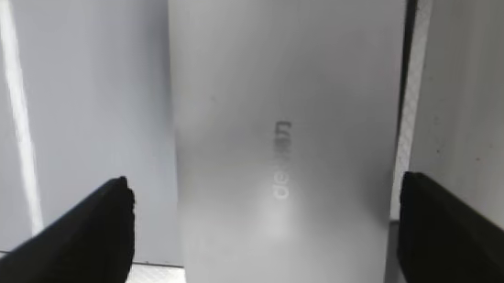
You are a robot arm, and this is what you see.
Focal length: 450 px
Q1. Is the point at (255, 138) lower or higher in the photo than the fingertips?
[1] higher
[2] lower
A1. 1

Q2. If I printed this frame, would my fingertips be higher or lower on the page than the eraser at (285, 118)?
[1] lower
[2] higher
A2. 1

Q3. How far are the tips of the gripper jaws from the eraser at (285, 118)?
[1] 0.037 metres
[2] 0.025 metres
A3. 2

